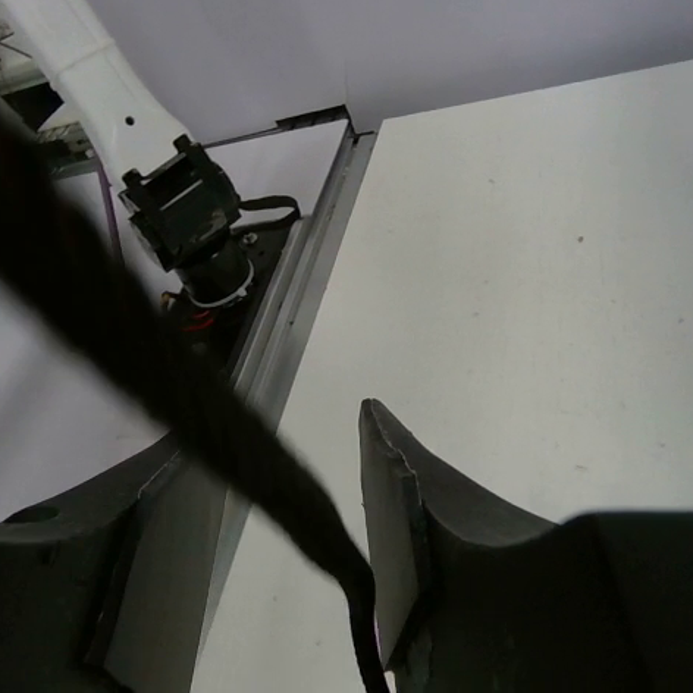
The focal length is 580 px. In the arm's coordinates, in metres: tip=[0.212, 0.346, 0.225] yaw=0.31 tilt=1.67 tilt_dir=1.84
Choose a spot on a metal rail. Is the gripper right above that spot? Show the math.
Metal rail: at (289, 319)
Spot straight below the gripper: (427, 660)
Offset right in the picture ~ -0.086 m
Offset up in the picture ~ 0.287 m
Picture right, in the arm's axes = (cos(yaw), sin(yaw)) = (cos(0.31), sin(0.31)) = (0.952, 0.305)
Picture up, in the arm's axes = (-sin(yaw), cos(yaw)) = (-0.305, 0.952)
Move = offset right * picture right + offset up * picture up = -0.086 * (0.952, 0.305) + 0.287 * (-0.305, 0.952) = (-0.169, 0.247) m
New position = tip + move = (0.212, 0.346) + (-0.169, 0.247) = (0.043, 0.593) m
Length of the move = sqrt((-0.169)**2 + 0.247**2) = 0.299 m
Lined up (within 0.02 m)? 0.299 >= 0.02, so no
